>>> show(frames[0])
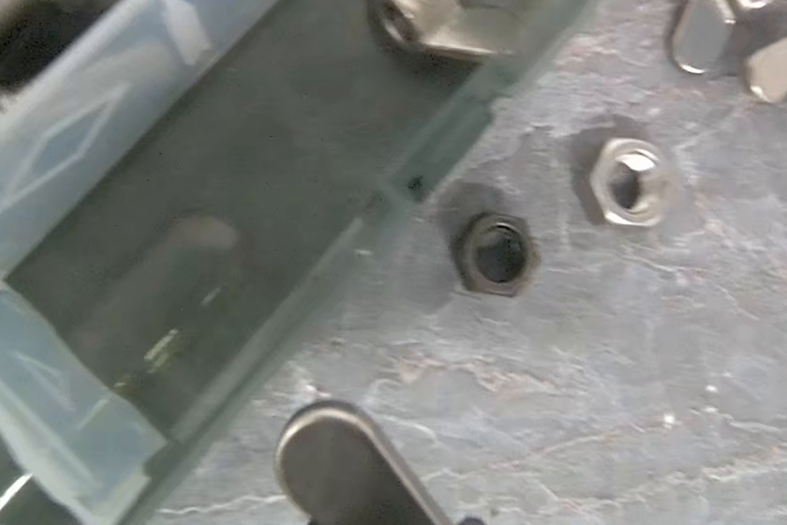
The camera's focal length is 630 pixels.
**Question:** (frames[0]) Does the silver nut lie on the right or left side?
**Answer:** right

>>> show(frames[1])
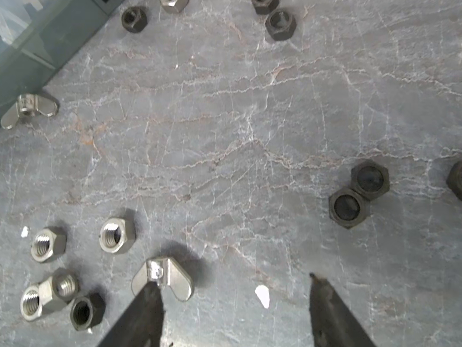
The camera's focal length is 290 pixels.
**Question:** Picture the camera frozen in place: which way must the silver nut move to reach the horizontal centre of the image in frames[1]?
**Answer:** right

